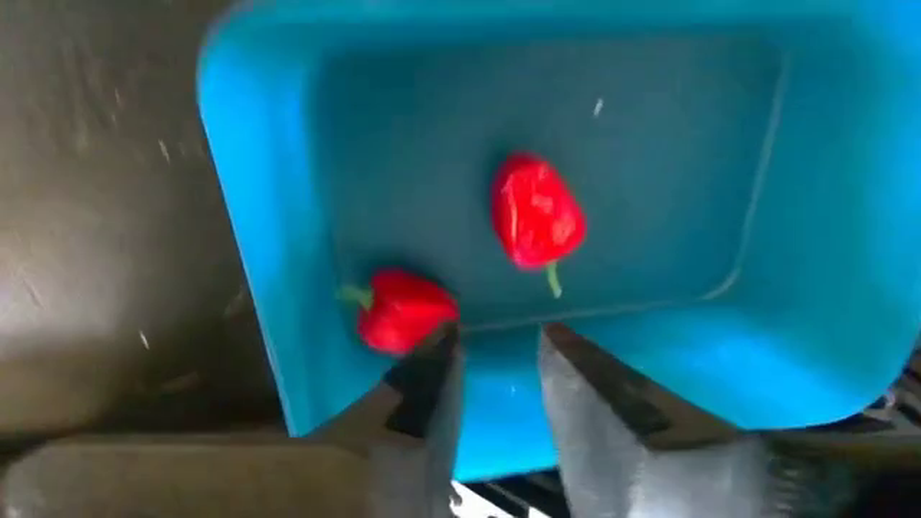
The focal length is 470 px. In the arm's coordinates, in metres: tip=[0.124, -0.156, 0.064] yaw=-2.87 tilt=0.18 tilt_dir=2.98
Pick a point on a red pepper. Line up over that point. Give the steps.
Red pepper: at (538, 217)
Where the gripper would land: (459, 232)
Error right in the picture ≈ 0.027 m
Error up in the picture ≈ 0.008 m
Picture right, in the arm's axes = (cos(yaw), sin(yaw)) = (cos(-2.87), sin(-2.87)) = (-0.963, -0.268)
Picture up, in the arm's axes = (-sin(yaw), cos(yaw)) = (0.268, -0.963)
Move = error right × picture right + error up × picture up = 0.027 × (-0.963, -0.268) + 0.008 × (0.268, -0.963) = (-0.024, -0.015) m
Target = tip + move = (0.124, -0.156) + (-0.024, -0.015) = (0.100, -0.171) m
Length of the move = √((-0.024)² + (-0.015)²) = 0.028 m
Already lined up (within 0.02 m)? 0.028 ≥ 0.02, so no
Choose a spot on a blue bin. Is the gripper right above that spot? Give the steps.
Blue bin: at (717, 112)
Where the gripper would land: (459, 232)
Error right in the picture ≈ 0.098 m
Error up in the picture ≈ 0.042 m
Picture right, in the arm's axes = (cos(yaw), sin(yaw)) = (cos(-2.87), sin(-2.87)) = (-0.963, -0.268)
Picture up, in the arm's axes = (-sin(yaw), cos(yaw)) = (0.268, -0.963)
Move = error right × picture right + error up × picture up = 0.098 × (-0.963, -0.268) + 0.042 × (0.268, -0.963) = (-0.083, -0.067) m
Target = tip + move = (0.124, -0.156) + (-0.083, -0.067) = (0.041, -0.223) m
Length of the move = √((-0.083)² + (-0.067)²) = 0.107 m
Lined up (within 0.02 m)? 0.107 ≥ 0.02, so no
